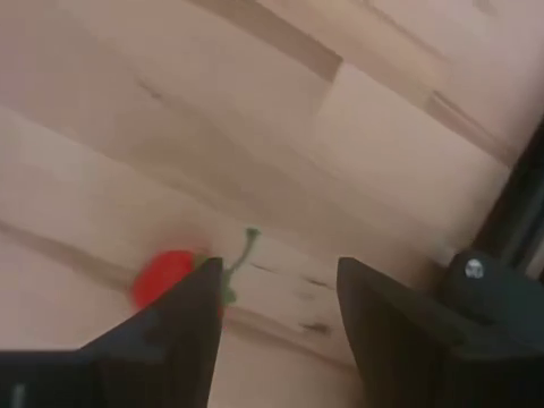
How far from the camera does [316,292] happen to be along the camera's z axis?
20.3 centimetres

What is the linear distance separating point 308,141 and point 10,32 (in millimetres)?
140

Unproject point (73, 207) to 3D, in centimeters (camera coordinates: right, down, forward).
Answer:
(-9.2, 0.2, 16.4)

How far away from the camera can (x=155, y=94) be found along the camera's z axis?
166 mm

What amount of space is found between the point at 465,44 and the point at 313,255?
5.46 inches

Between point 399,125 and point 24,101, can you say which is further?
point 399,125

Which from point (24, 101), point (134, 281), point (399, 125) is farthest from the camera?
point (399, 125)

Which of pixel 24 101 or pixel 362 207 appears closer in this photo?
pixel 24 101

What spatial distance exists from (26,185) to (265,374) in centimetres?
15.5

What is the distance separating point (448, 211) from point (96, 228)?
0.621 ft

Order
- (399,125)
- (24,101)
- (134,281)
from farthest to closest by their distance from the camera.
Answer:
1. (399,125)
2. (134,281)
3. (24,101)

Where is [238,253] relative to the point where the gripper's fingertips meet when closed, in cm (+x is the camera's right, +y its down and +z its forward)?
(-2.1, 0.6, 7.8)

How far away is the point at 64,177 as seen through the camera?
0.528 ft

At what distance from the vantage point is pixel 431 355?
0.208 feet

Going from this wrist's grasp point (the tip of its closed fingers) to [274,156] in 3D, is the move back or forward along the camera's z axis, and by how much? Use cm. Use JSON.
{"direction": "forward", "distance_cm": 7.5}

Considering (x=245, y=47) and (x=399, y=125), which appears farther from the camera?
(x=399, y=125)

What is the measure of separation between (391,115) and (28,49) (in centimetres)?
17.4

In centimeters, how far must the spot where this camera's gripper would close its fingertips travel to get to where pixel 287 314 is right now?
10.0

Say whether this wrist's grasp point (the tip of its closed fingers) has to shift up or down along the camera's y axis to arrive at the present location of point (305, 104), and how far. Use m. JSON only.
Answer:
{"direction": "up", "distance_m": 0.069}

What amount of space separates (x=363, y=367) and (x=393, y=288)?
2.2cm

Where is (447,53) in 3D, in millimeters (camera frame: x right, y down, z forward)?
(92, -79, 199)

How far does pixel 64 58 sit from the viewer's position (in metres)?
0.154

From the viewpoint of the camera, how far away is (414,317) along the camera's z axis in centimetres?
7.0

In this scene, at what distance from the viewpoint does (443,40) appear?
19.7 cm

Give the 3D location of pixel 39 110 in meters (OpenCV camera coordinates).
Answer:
(-0.102, -0.041, 0.154)

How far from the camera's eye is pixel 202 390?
0.077 meters

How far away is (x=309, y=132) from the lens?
0.187m
